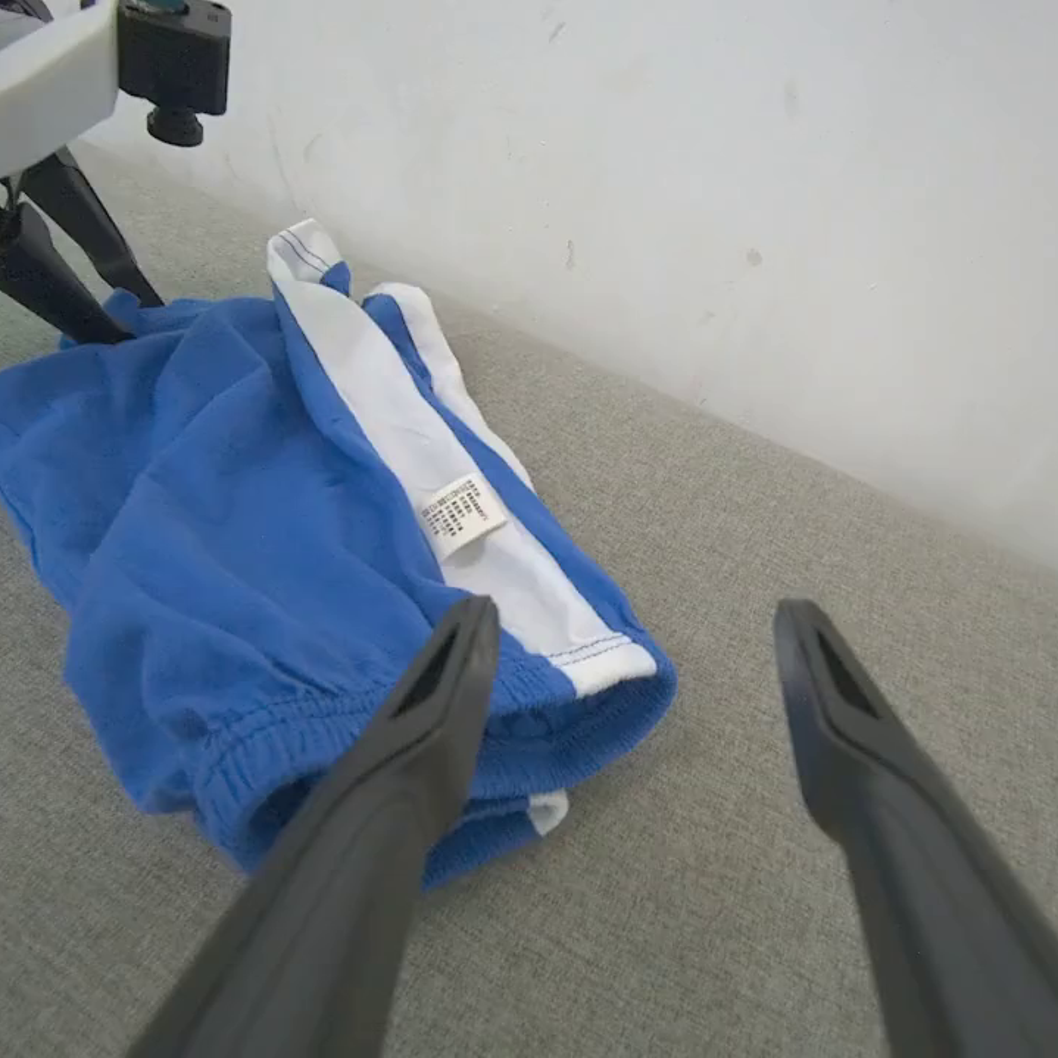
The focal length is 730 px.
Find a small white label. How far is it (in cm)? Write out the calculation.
Location: (462, 511)
Endpoints: (427, 532), (493, 494)
Size in the image = √((493 - 427)² + (532 - 494)²) = 76 px
Physical size ≈ 2.5 cm
Distance from the camera = focal length × physical size / size in the image = 730 × 2.5 / 76 = 24.0 cm
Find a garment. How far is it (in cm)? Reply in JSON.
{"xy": [214, 456], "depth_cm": 23.3}
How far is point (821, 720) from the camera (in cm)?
8.4
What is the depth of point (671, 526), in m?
0.309
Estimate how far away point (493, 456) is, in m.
0.272
